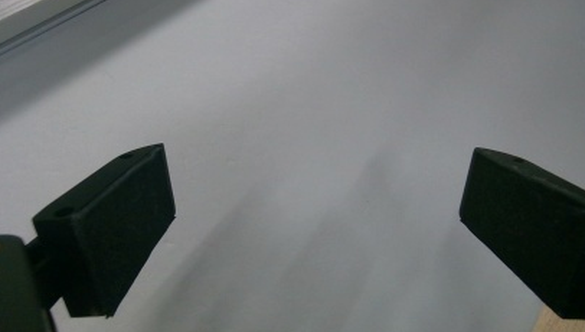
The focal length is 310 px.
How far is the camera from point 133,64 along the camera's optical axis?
167 millimetres

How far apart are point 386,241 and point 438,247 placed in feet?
0.069

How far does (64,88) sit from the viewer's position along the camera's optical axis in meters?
0.157

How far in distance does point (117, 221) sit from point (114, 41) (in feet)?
0.477

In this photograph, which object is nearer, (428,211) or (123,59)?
(428,211)

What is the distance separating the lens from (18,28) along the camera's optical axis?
16.3 cm

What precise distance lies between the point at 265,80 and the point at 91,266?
12.4 cm

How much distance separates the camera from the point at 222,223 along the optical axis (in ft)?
0.414

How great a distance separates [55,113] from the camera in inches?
5.88

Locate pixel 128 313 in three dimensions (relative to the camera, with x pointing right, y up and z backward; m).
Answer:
(-0.057, -0.052, -0.109)

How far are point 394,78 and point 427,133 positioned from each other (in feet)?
0.124

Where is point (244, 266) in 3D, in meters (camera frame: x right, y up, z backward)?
(-0.018, -0.038, -0.118)

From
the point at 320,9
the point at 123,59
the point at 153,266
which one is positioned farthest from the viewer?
the point at 320,9

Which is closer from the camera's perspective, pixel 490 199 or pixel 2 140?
pixel 490 199

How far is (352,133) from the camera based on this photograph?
0.150 metres

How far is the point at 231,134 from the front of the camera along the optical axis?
0.147m

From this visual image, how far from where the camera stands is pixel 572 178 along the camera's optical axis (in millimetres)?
143
